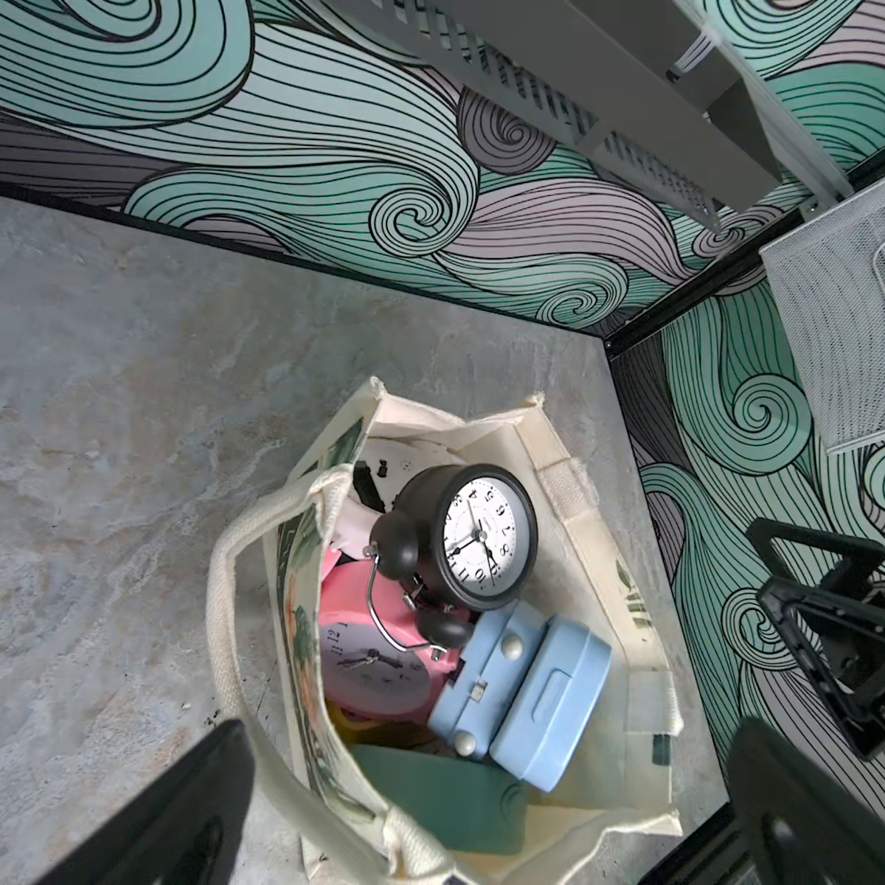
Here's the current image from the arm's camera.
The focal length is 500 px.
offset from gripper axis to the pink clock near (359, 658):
left: 85 mm, then down: 169 mm
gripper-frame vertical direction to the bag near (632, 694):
down
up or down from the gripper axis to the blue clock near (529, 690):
down
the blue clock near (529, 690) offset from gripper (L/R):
right: 22 mm
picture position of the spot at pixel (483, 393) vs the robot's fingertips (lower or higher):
higher
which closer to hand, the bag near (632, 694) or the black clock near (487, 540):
the black clock
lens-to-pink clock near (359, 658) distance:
321 mm
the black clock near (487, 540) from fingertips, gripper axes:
left: 3 mm, then down: 93 mm, then forward: 183 mm
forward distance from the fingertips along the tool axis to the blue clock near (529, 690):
135 mm
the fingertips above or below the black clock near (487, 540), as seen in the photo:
below
